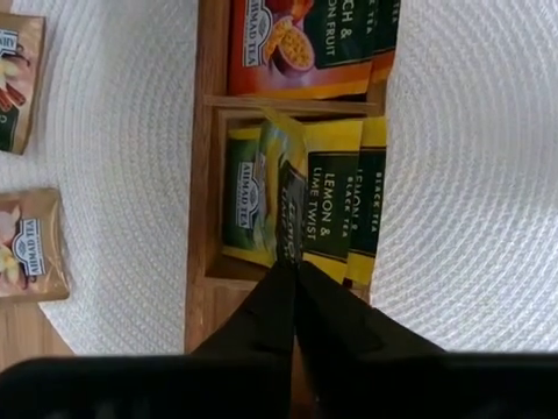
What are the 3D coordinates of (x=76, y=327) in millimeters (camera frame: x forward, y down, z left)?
(216, 70, 121)

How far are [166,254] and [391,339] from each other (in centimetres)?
17.0

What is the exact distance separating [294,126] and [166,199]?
97 mm

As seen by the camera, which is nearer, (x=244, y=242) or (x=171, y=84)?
(x=244, y=242)

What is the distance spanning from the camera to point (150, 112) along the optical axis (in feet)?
0.675

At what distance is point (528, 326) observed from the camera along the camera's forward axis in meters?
0.204

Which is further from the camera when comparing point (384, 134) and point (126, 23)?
point (126, 23)

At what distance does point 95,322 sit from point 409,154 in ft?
0.663

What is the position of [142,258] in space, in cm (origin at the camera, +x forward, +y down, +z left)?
(21.2, 2.8, 7.9)

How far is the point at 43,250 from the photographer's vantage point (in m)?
0.209

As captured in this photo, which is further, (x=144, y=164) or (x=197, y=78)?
(x=144, y=164)

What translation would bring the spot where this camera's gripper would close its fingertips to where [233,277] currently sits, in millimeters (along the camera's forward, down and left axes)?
(53, 11, 26)

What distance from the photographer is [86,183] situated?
8.26 inches

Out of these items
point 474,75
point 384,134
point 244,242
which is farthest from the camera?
point 474,75

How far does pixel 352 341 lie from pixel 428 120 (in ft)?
0.551

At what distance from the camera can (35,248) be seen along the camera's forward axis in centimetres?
20.9

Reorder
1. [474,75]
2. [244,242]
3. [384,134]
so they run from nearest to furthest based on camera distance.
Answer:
1. [384,134]
2. [244,242]
3. [474,75]

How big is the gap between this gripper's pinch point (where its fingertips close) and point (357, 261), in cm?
4.9

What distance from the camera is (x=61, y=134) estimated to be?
0.209 m

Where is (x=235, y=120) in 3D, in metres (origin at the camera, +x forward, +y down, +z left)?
(0.165, -0.039, 0.019)

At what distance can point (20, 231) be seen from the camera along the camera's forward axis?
0.210 meters

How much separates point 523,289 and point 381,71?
14.4cm

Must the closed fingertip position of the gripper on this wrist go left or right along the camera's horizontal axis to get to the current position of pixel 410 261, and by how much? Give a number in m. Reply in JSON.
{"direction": "right", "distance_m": 0.065}

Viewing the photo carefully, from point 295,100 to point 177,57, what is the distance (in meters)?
0.087

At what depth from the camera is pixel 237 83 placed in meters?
0.173

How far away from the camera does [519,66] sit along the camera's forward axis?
0.197 m

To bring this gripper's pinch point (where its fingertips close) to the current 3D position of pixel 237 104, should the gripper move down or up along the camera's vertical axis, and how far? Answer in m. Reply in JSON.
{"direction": "up", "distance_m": 0.063}
